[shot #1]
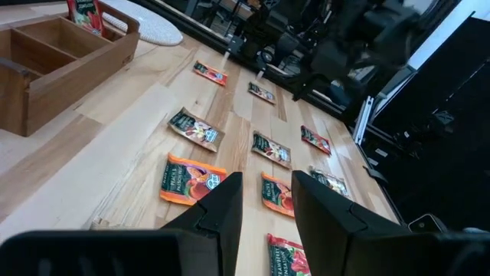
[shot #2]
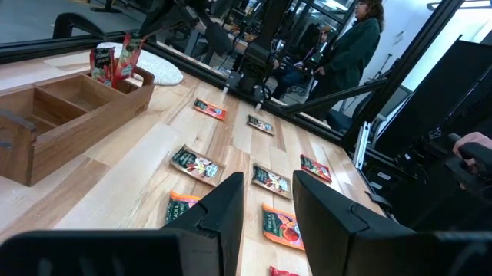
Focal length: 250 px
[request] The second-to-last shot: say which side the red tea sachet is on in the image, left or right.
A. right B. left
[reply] B
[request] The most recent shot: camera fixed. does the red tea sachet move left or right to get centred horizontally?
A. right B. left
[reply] A
